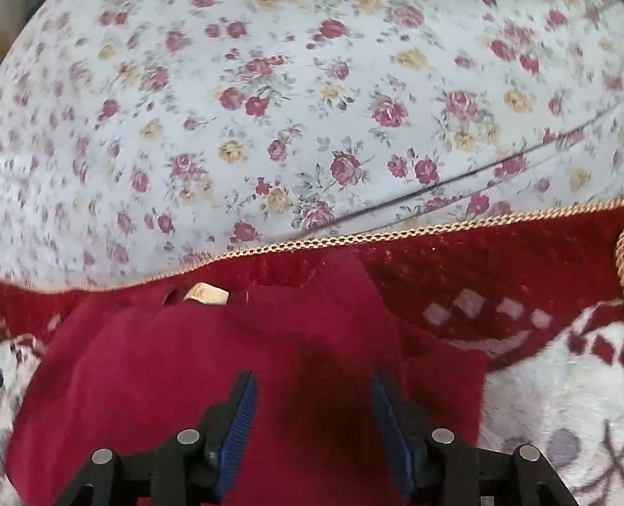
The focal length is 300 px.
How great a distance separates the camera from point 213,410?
0.270 feet

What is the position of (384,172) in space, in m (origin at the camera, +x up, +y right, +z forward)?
(0.068, 0.059, 0.240)

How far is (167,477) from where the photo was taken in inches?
2.01

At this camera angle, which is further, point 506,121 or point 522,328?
point 506,121

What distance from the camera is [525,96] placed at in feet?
0.62

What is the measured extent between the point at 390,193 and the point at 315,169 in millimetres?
66

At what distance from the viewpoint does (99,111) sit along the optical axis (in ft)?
0.89

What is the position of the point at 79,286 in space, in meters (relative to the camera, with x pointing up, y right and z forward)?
(-0.037, -0.376, 0.382)

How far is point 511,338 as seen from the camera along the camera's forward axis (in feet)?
0.53

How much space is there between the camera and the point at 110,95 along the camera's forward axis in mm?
263

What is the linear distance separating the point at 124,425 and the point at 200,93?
0.932 feet

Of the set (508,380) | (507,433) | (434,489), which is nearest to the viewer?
(434,489)

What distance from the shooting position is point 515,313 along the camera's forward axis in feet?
0.58

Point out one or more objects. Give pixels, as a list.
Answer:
- thin dark cable [503,160]

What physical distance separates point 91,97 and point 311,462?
0.43m

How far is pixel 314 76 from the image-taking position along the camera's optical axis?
9.23 inches

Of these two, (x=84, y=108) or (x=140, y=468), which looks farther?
(x=84, y=108)

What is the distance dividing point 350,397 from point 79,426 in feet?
0.55
